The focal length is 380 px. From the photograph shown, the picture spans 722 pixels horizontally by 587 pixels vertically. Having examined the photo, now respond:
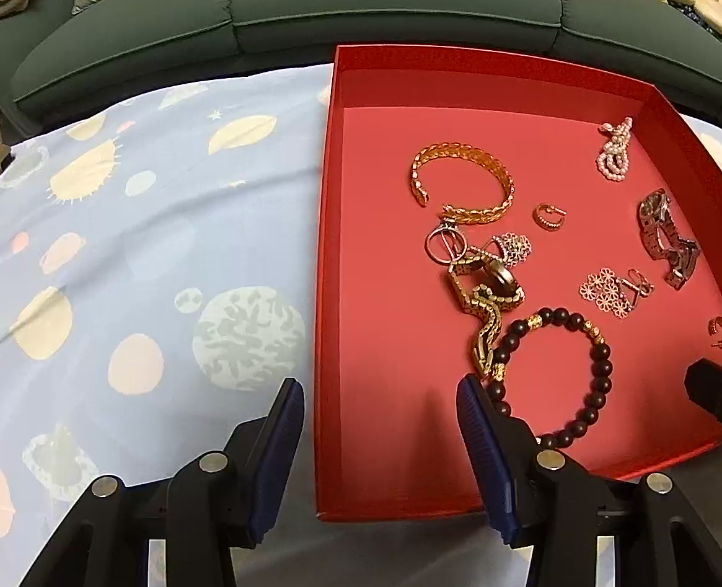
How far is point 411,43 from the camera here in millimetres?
666

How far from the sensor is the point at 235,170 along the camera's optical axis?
216 mm

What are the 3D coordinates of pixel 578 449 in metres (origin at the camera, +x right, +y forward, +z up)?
(0.089, 0.131, -0.065)

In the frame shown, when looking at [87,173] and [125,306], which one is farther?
[87,173]

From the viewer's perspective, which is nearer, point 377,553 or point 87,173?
point 377,553

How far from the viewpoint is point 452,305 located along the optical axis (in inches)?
6.53

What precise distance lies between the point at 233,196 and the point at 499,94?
187mm

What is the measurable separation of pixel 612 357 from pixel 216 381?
178 millimetres

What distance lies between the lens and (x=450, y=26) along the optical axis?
24.64 inches

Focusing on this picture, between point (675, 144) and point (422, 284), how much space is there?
0.22 m

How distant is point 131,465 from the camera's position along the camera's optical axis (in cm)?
12.9

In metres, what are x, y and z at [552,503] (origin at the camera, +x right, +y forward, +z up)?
(0.037, 0.061, -0.042)

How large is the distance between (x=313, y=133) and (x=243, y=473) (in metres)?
0.21

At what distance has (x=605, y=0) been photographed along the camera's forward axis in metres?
0.57

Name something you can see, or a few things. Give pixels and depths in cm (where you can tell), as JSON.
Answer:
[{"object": "silver watch", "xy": [665, 243], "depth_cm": 17.8}, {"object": "dark bead bracelet", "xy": [594, 392]}, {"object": "gold bangle", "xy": [490, 165]}, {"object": "blue cloth", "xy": [98, 280], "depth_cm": 17.8}, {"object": "red tray", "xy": [377, 460], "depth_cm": 13.4}]

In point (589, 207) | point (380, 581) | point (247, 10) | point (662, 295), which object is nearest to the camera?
point (380, 581)

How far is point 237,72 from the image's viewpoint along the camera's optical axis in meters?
0.76

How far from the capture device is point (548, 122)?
23.5cm
